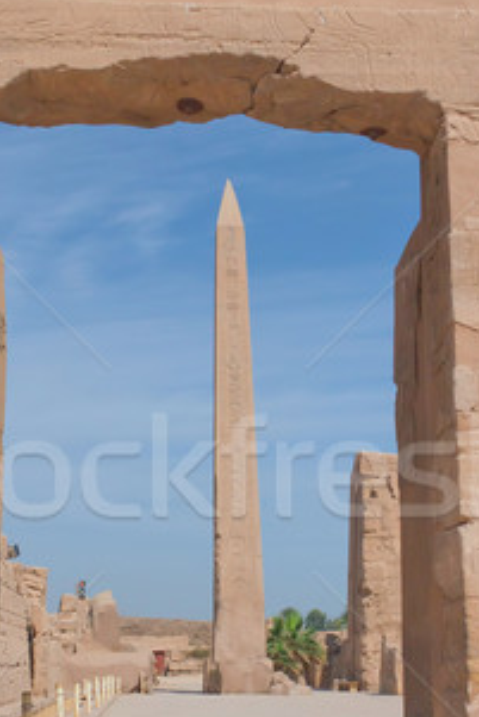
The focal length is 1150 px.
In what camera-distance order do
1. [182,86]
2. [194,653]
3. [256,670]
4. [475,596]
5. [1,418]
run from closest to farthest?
[475,596]
[182,86]
[1,418]
[256,670]
[194,653]

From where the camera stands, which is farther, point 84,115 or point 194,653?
point 194,653

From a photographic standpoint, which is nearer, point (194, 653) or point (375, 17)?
point (375, 17)

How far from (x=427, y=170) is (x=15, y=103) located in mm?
2185

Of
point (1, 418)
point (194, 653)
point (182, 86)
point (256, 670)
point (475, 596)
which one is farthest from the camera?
point (194, 653)

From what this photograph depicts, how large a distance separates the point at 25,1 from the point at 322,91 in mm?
1542

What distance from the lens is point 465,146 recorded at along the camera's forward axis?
579 centimetres

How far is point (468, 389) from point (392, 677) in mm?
13665

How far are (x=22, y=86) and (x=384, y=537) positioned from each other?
1593 centimetres

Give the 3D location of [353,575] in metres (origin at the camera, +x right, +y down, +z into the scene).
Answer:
(2.21, 4.19, 22.05)

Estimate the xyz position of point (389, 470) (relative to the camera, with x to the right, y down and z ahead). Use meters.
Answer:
(2.73, 2.05, 20.97)

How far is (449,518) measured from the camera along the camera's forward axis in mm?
5447

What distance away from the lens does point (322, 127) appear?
20.5ft

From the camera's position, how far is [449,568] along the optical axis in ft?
17.7

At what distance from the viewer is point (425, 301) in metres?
6.38

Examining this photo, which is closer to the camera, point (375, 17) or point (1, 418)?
point (375, 17)

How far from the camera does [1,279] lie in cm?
799

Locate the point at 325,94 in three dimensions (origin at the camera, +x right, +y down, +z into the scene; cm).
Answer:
(43, -132, 595)

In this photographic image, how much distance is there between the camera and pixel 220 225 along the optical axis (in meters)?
21.0

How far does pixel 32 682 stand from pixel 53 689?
2.14 meters

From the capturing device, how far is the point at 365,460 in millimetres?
21208

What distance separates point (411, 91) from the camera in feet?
19.2

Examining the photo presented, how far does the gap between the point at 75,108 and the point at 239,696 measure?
13.5 meters
